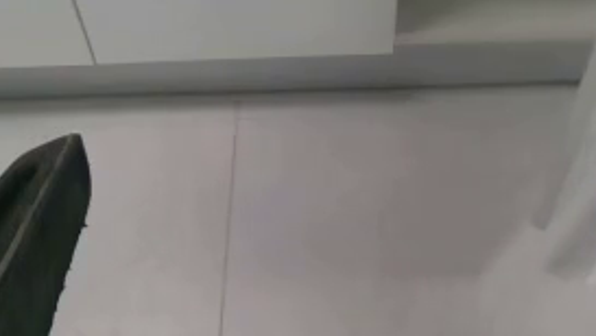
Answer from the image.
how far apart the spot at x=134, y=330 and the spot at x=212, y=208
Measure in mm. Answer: Close to 187 millimeters.
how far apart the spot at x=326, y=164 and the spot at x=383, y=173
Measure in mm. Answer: Close to 76 millimeters.
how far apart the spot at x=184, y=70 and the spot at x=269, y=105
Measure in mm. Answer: Close to 128 millimeters.
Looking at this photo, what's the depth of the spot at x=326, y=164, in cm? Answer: Roughly 94.3 centimeters from the viewpoint.
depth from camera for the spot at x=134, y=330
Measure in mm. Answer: Somewhere near 791 millimeters.
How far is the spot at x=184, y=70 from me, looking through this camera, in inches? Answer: It's about 39.2 inches away.
